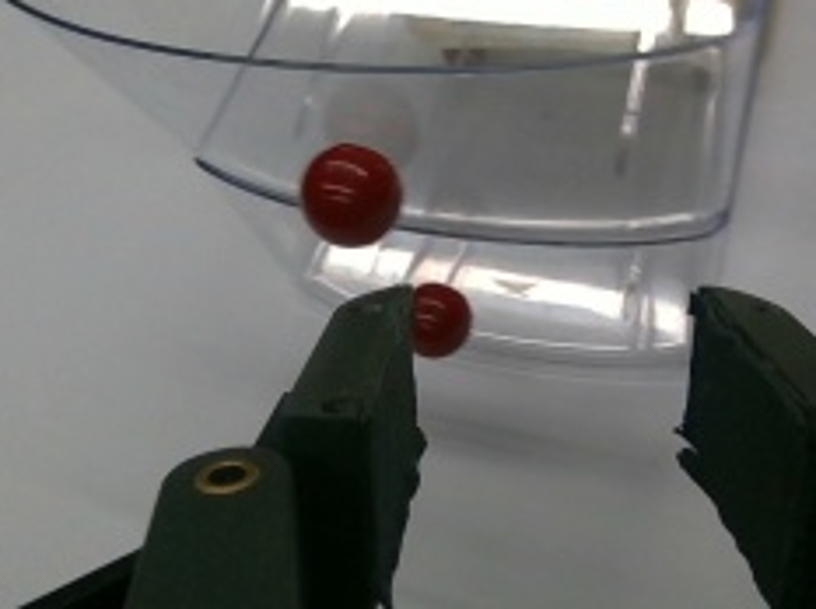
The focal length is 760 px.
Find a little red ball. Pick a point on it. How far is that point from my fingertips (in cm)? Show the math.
Where the fingertips would meet: at (552, 359), depth ≈ 11.2 cm
Little red ball: at (351, 183), depth ≈ 12.5 cm
Forward = object depth - fingertip depth = 12.5 - 11.2 = 1.3 cm
Right of the fingertips ≈ -3.2 cm
Down from the fingertips ≈ -2.8 cm
Total distance = sqrt(forward^2 + right^2 + down^2) = sqrt(1.3^2 + (-3.2)^2 + (-2.8)^2) = 4.4 cm
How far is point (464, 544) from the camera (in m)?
0.175
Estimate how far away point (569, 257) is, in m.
0.226
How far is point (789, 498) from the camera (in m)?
0.074
